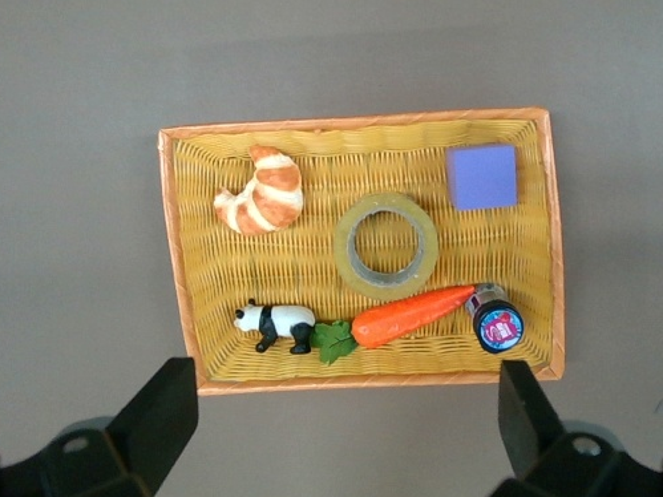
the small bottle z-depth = 0.50 m
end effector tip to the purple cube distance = 0.37 m
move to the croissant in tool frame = Left: 0.11 m, then up: 0.02 m, then forward: 0.37 m
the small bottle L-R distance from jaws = Right: 0.13 m
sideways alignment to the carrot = Right: 0.01 m
